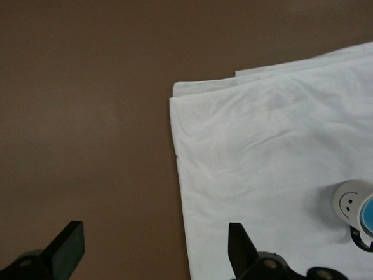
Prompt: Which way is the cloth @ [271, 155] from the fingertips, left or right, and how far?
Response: 20.8 centimetres right

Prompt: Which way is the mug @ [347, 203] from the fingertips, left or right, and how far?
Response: 33.0 centimetres right

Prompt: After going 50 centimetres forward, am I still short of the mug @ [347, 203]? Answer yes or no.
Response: no

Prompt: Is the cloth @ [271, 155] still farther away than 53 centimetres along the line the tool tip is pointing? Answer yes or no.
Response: no

